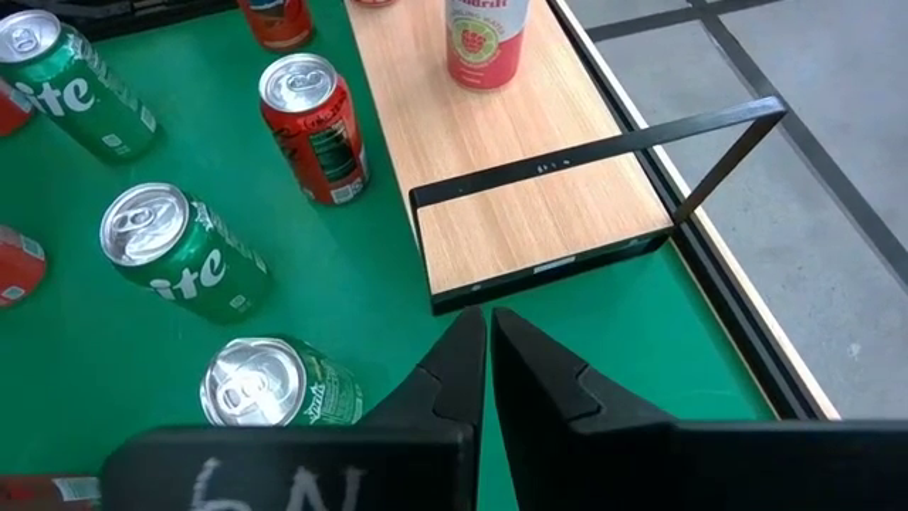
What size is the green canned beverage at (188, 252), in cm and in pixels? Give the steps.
Actual span ≈ 12.4 cm
Opposite edges: (108, 209), (266, 294)
Span in pixels = √((266 − 108)² + (294 − 209)²) = 179 px
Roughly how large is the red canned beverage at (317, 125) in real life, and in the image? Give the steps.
Actual span ≈ 12.1 cm
Opposite edges: (284, 59), (352, 196)
Span in pixels = √((352 − 284)² + (196 − 59)²) = 153 px
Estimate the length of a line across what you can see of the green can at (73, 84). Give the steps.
Actual span ≈ 6.2 cm
Opposite edges: (47, 113), (100, 56)
Span in pixels = √((100 − 47)² + (113 − 56)²) = 78 px
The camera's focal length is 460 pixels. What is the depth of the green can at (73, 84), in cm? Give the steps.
Depth = focal length × actual span / span in pixels = 460 × 6.2 / 78 = 36.6 cm
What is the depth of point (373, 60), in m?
0.432
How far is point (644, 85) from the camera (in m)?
1.531
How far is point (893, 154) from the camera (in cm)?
141.1
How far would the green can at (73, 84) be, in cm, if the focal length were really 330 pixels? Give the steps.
Depth = focal length × actual span / span in pixels = 330 × 6.2 / 78 = 26.2 cm
